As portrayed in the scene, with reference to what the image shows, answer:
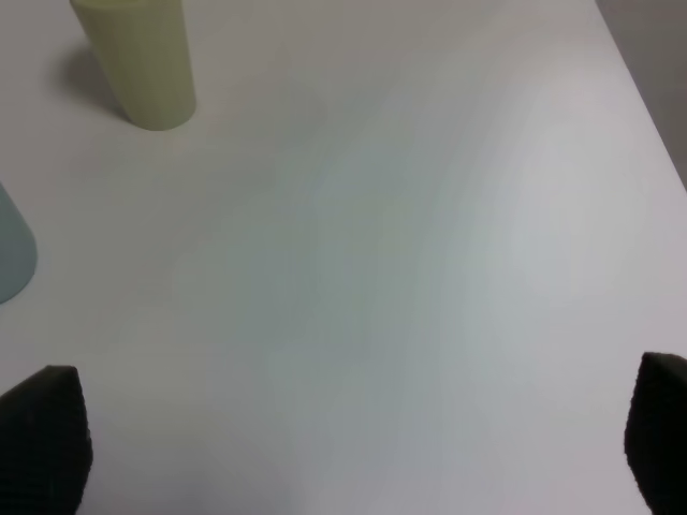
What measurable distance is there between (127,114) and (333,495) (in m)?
0.312

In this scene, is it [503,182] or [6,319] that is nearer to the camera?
[6,319]

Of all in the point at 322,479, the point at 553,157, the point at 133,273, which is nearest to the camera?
the point at 322,479

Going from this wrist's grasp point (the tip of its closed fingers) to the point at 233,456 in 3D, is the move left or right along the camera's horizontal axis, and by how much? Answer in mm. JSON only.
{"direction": "left", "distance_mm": 61}

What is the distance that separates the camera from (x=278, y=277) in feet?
1.369

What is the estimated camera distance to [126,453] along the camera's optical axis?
343mm

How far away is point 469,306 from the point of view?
413mm

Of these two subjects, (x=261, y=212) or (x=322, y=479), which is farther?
(x=261, y=212)

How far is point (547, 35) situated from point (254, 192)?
1.062 ft

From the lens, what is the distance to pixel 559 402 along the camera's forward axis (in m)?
0.377

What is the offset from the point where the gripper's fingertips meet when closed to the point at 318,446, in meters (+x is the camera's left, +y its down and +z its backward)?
(0.017, 0.071, -0.231)

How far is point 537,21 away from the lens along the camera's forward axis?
0.612m

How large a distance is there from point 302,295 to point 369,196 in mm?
97

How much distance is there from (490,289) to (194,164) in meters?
0.226

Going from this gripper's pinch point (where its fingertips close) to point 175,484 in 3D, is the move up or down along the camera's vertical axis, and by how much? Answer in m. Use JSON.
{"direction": "down", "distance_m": 0.085}

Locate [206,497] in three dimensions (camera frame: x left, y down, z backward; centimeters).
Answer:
(7.0, 12.0, -33.2)

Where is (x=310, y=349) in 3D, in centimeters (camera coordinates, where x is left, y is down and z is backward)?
(2.1, 5.4, -38.7)

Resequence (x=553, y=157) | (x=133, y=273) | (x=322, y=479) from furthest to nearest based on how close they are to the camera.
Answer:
(x=553, y=157), (x=133, y=273), (x=322, y=479)

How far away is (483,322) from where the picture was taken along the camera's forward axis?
40.7 cm

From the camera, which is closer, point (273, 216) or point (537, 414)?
point (537, 414)

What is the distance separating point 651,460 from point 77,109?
483 millimetres

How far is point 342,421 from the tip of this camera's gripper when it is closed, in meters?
0.248

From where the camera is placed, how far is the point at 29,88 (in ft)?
1.672

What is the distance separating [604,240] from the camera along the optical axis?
1.489ft

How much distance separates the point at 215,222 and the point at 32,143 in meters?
0.152

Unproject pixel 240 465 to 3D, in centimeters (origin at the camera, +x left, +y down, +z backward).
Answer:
(5.5, 10.8, -34.3)

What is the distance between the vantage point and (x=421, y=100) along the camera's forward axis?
0.533 m
